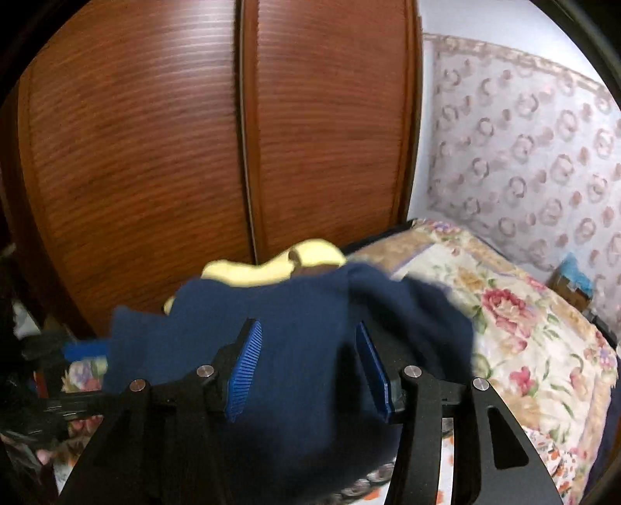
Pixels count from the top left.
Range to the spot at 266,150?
about 24.7 in
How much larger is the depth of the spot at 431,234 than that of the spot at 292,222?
about 8.1 in
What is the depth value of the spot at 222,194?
about 25.6 in
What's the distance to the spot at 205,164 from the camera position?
about 22.7 in
